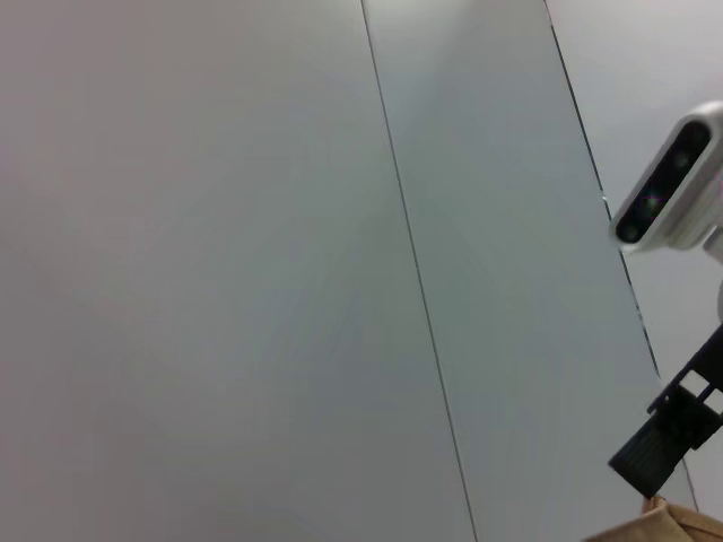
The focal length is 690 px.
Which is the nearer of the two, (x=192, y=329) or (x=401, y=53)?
(x=192, y=329)

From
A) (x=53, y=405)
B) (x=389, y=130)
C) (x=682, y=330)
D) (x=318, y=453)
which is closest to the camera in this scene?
(x=53, y=405)

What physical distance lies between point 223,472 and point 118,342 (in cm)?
11.5

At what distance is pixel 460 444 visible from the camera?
2.070 feet

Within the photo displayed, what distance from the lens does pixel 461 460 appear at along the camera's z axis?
626 mm

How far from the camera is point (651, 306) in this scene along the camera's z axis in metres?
0.895

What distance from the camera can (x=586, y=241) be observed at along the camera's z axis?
88.6 cm

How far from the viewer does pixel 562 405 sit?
744mm

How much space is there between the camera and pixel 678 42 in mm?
888

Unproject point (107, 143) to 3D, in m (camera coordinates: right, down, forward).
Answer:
(-0.179, -0.095, 0.504)

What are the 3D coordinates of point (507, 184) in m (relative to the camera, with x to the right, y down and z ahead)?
(0.182, -0.106, 0.815)

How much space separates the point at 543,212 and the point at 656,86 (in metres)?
0.244

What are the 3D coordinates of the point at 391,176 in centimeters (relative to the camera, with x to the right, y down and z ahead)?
(3.8, -9.8, 68.9)

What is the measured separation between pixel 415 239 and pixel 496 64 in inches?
13.12

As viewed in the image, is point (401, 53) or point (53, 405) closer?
point (53, 405)

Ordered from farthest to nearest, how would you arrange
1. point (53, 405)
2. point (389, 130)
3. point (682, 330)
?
point (682, 330), point (389, 130), point (53, 405)

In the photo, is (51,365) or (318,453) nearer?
(51,365)

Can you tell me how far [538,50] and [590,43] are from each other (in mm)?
80

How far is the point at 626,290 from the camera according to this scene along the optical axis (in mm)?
908

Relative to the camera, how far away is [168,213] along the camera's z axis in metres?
0.516

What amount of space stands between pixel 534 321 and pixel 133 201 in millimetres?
457

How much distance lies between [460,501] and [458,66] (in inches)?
19.81

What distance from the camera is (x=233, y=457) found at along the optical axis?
0.487 m
